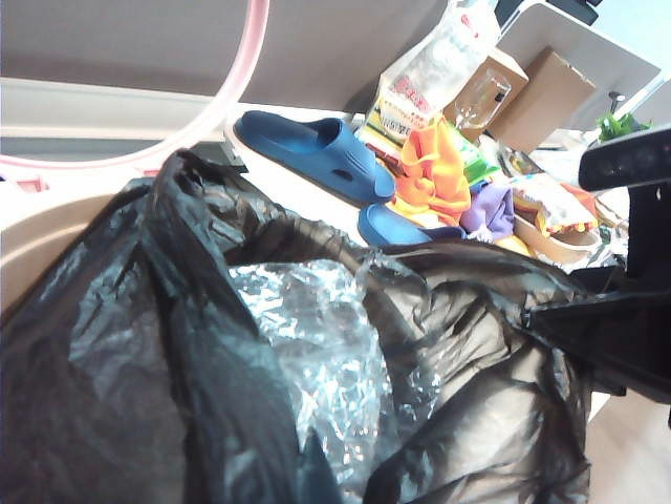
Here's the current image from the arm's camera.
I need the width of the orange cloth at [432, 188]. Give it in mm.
124 mm wide.
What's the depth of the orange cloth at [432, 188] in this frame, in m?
Roughly 0.865 m from the viewpoint.
